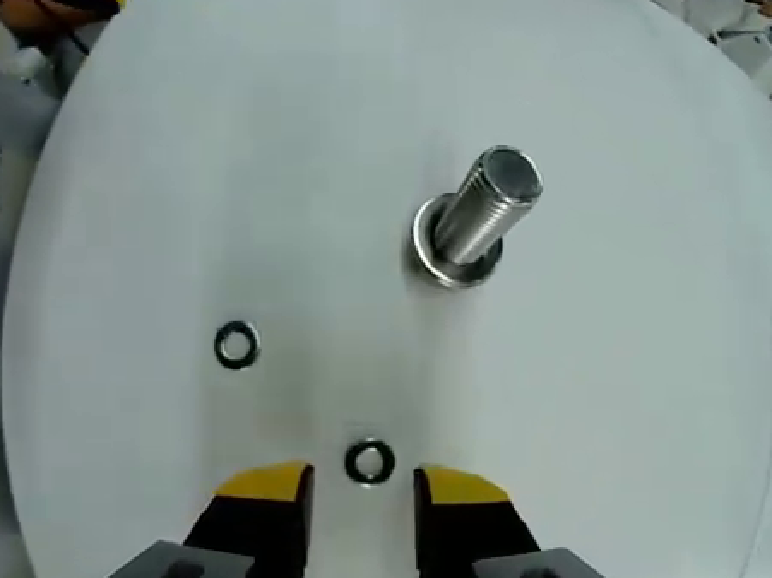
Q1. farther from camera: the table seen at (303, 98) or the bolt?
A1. The table

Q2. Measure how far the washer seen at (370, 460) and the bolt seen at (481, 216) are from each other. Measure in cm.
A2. 9.6 centimeters

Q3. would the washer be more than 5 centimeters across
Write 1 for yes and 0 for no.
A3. 0

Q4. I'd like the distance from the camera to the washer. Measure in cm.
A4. 13.1 centimeters

